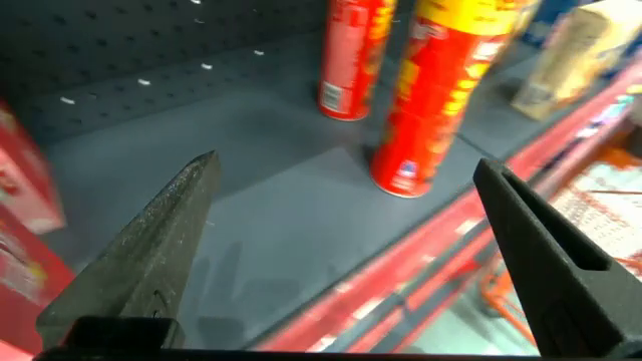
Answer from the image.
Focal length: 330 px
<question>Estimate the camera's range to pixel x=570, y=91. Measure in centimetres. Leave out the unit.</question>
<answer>45.8</answer>
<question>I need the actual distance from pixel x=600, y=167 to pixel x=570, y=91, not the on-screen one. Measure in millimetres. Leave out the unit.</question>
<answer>514</answer>
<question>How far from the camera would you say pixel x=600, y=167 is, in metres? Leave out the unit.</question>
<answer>0.819</answer>
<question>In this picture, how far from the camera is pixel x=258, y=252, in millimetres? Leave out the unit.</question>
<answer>271</answer>
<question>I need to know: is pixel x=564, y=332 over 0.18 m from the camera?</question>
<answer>no</answer>
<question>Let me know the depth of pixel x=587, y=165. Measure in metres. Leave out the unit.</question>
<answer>0.860</answer>
